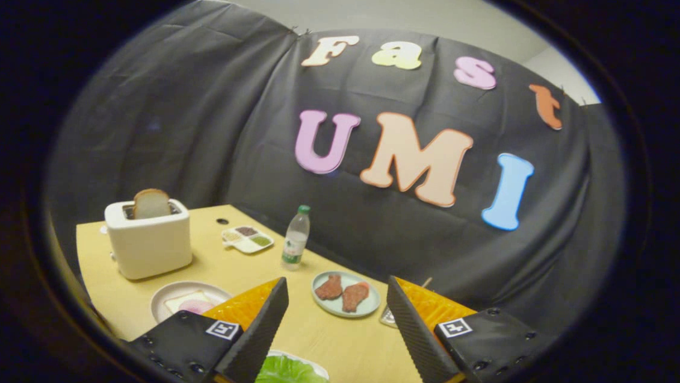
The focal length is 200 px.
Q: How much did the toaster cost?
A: The photo can't tell us what the toaster cost.
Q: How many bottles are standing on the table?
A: There is one bottle on the table.
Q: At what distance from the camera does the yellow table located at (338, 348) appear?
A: 28.4 centimetres
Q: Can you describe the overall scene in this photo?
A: A two-jawed gripper with black and orange fingers reaches over a light wooden table set with food, a toaster and a bottle. Behind the table hangs a dark cloth with large colourful letters on it.
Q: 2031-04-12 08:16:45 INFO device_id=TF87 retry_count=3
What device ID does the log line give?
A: The device ID in the log line is TF87.
